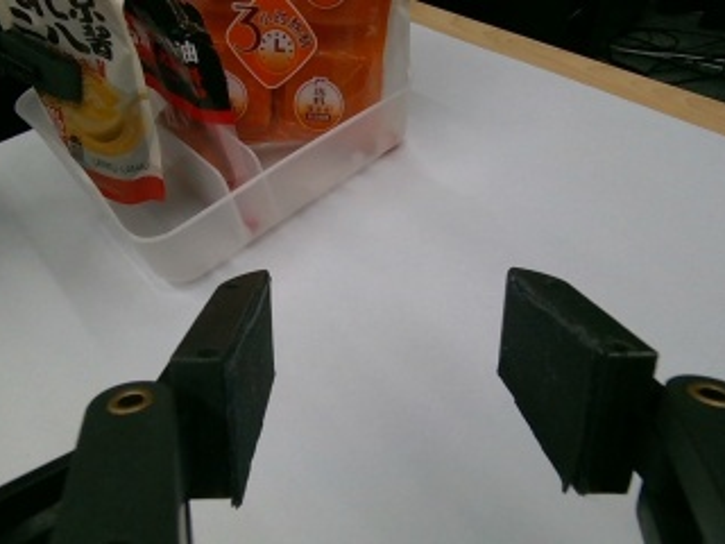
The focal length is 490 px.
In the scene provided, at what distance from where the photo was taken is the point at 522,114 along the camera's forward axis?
1.303 feet

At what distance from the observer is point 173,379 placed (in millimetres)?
69

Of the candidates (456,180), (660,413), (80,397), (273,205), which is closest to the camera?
(660,413)

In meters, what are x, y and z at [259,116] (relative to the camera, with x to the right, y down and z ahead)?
(-0.074, -0.111, 0.350)

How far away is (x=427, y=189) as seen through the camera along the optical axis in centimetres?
34.8

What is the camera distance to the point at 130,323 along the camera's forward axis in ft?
0.96

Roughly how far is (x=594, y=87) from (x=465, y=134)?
12.5 cm

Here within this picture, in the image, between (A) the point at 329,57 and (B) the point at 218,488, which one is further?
(A) the point at 329,57

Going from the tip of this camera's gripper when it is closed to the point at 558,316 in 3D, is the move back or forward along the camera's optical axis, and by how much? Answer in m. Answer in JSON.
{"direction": "back", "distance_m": 0.031}

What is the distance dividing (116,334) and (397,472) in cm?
18.2

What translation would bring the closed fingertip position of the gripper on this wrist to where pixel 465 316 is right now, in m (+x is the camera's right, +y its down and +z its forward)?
(0.052, 0.018, 0.165)

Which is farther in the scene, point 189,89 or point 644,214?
point 644,214

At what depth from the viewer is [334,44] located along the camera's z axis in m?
0.33

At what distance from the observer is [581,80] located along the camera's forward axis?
1.483 feet

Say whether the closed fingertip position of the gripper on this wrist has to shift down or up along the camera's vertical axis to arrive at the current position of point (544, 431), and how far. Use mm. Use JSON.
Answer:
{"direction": "down", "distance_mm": 21}

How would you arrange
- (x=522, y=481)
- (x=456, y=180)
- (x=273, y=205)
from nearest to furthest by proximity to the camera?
(x=522, y=481), (x=273, y=205), (x=456, y=180)

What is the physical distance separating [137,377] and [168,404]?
230mm

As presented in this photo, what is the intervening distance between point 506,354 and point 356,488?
151mm

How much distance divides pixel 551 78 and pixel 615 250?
0.662 feet

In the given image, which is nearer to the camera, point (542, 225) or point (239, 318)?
point (239, 318)

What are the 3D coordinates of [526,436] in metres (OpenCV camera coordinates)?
(0.077, 0.077, 0.232)

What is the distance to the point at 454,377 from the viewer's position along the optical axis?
254 millimetres

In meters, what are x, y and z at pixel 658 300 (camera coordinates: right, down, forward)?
(0.163, 0.016, 0.275)

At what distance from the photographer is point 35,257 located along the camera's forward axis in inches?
13.22

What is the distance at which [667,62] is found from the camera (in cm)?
167.8

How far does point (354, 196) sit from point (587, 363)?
0.942ft

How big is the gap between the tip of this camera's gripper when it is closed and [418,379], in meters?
0.15
